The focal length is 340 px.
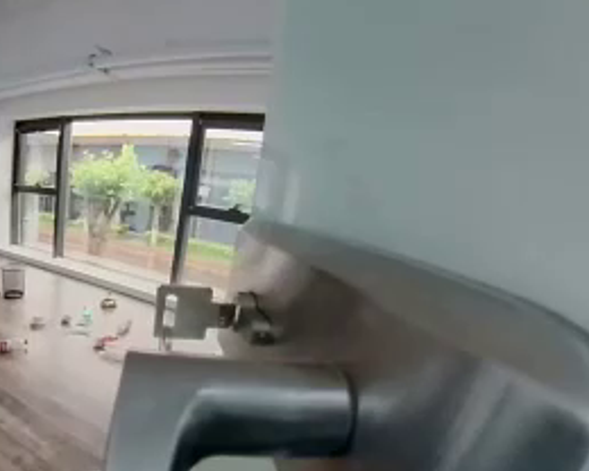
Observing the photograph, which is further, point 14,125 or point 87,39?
point 14,125

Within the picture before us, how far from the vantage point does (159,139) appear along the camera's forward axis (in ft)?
10.808

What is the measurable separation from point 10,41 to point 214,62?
286.5 centimetres

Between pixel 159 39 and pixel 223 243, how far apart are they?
76.41 inches

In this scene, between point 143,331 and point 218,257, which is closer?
point 143,331

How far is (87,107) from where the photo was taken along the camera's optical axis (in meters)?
3.223

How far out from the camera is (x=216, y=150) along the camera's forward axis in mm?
3205

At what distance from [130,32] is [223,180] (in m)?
1.642

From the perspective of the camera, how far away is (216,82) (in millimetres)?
2987

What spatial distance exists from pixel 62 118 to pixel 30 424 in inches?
145.51

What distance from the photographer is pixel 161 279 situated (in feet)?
11.135

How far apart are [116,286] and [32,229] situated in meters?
1.817

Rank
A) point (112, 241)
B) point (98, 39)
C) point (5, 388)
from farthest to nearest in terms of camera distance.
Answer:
point (112, 241), point (98, 39), point (5, 388)

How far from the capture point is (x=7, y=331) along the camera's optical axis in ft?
5.504

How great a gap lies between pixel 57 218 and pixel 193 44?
8.345 ft

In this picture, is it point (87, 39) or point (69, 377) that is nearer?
point (69, 377)

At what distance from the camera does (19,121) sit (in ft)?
11.623

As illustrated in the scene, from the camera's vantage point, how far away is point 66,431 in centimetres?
108.0

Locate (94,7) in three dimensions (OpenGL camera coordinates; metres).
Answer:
(-1.705, 2.418, -2.837)

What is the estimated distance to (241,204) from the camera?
3.185 metres

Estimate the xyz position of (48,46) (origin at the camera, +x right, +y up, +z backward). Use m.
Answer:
(-2.364, 2.240, -2.930)

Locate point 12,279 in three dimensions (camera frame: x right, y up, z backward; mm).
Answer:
(-2378, -306, -2247)

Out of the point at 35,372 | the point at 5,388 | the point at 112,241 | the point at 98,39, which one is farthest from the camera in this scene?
the point at 112,241
